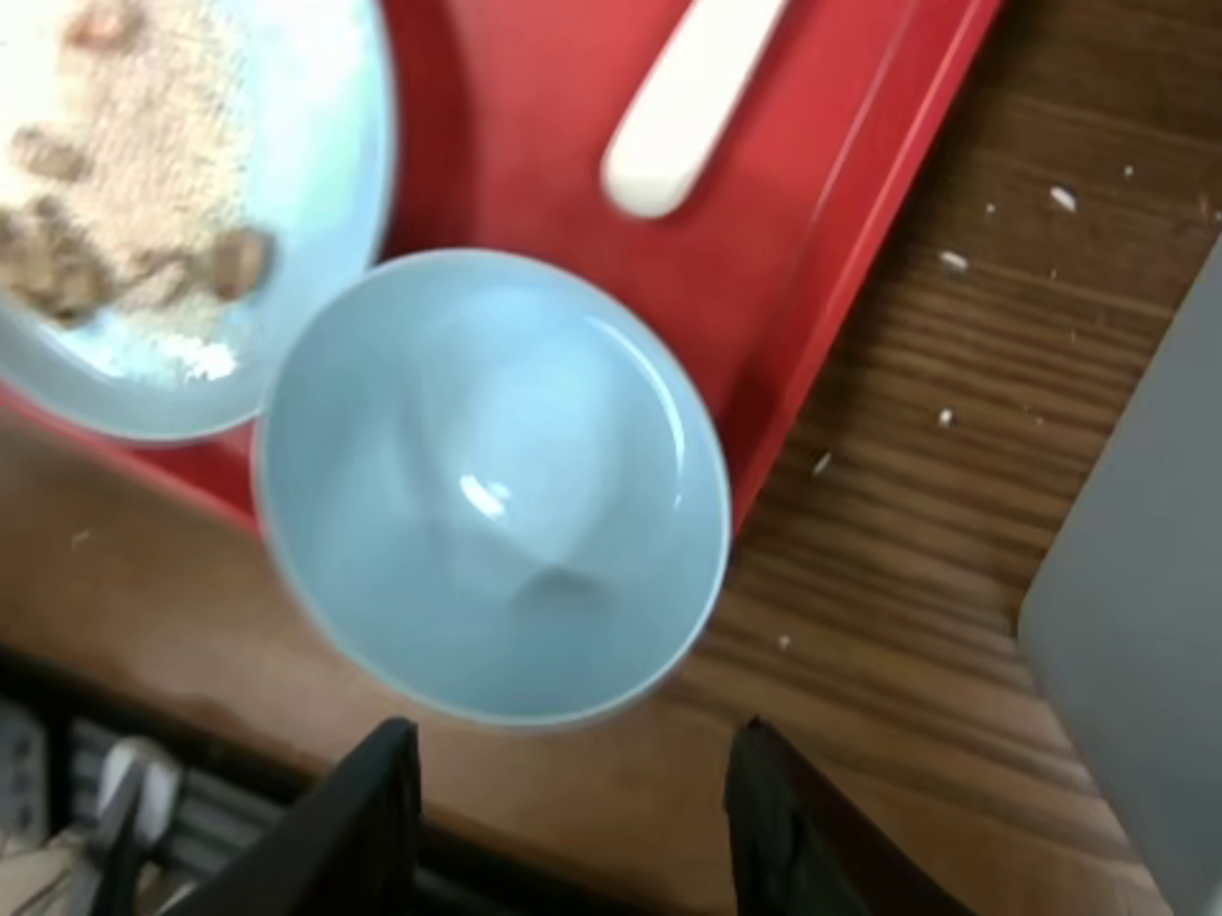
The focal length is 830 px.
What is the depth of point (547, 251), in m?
0.22
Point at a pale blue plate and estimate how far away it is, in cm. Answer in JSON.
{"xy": [493, 486], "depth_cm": 24.3}
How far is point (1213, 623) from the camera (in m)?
0.15
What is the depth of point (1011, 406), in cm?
20.1
